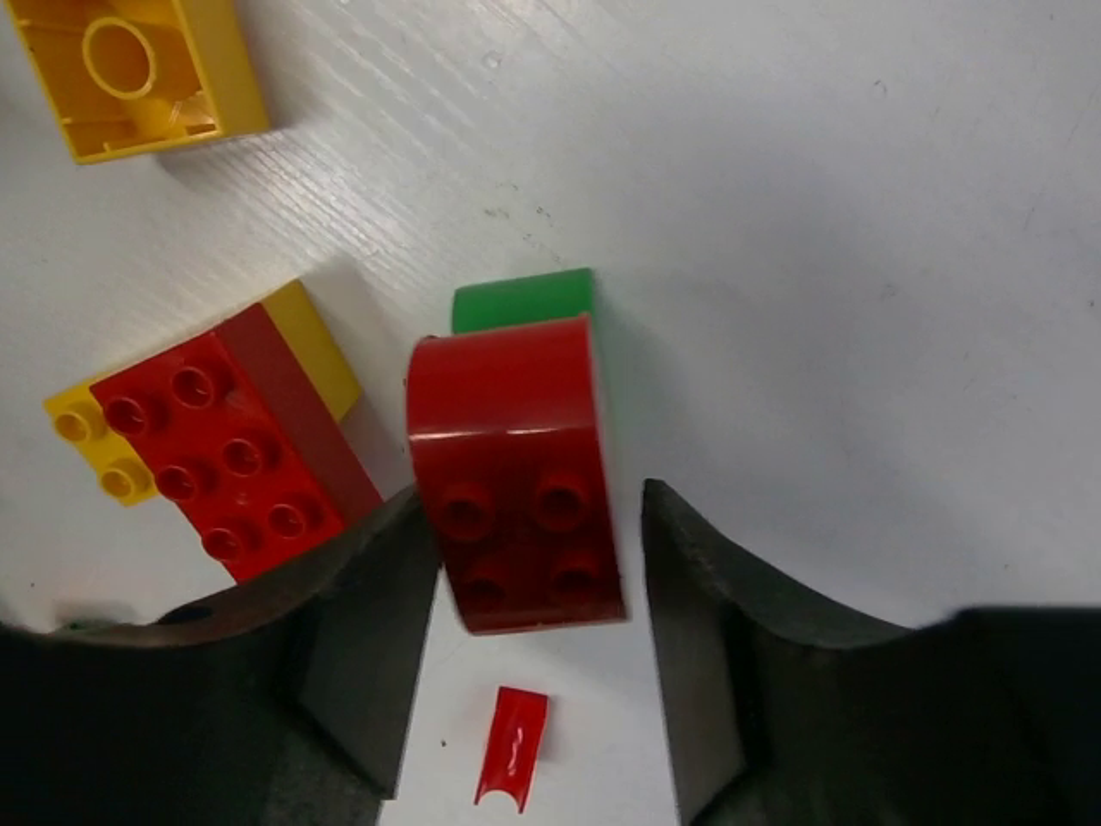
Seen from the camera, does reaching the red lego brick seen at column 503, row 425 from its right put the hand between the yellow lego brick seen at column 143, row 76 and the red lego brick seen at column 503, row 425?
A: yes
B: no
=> B
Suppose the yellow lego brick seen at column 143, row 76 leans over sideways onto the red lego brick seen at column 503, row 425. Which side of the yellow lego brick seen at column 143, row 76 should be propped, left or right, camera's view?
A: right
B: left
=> A
